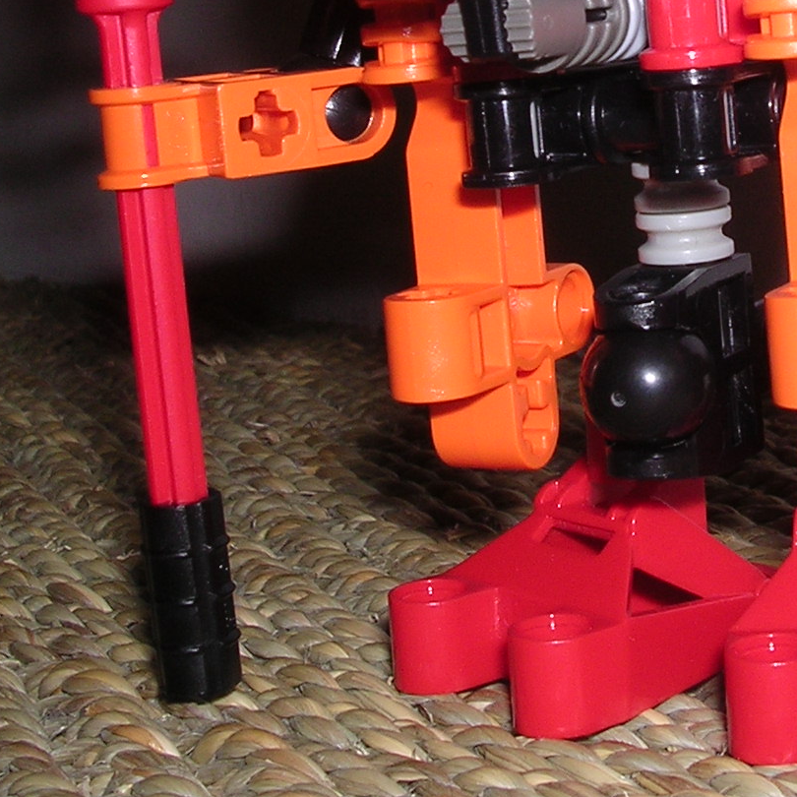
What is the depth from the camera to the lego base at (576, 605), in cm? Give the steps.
Edge pixels: (423, 693), (699, 479)
Real size across the line of sight ≈ 2.9 cm
Apparent size = √((699 - 423)² + (693 - 479)²) = 349 px
Focal length ≈ 2210 px
Distance = focal length × real size / apparent size = 2210 × 2.9 / 349 = 18.4 cm
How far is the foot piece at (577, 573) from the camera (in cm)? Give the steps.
Edge pixels: (408, 692), (701, 480)
Real size across the line of sight ≈ 3.0 cm
Apparent size = √((701 - 408)² + (692 - 480)²) = 362 px
Distance = focal length × real size / apparent size = 2210 × 3.0 / 362 = 18.3 cm
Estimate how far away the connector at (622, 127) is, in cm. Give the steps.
Edge pixels: (471, 129), (780, 119)
Real size across the line of sight ≈ 2.3 cm
Apparent size = √((780 - 471)² + (129 - 119)²) = 309 px
Distance = focal length × real size / apparent size = 2210 × 2.3 / 309 = 16.4 cm
